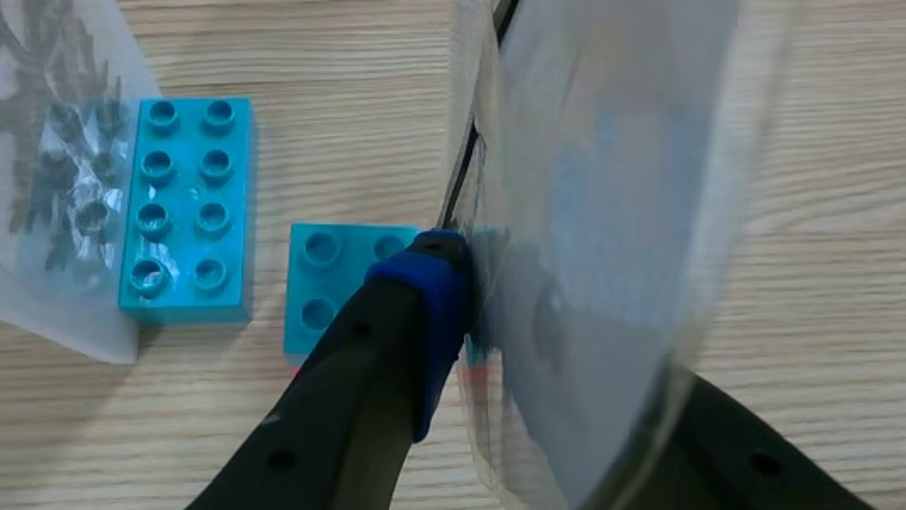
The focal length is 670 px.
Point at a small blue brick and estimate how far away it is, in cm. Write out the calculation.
Position in the image: (186, 272)
Endpoints: (129, 210), (249, 212)
Size in pixels = √((249 - 129)² + (212 - 210)²) = 120 px
Physical size ≈ 3.2 cm
Distance from the camera = focal length · physical size / size in pixels = 670 · 3.2 / 120 = 17.9 cm
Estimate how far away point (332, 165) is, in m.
0.21
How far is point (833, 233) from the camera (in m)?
0.21
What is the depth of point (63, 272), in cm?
14.2
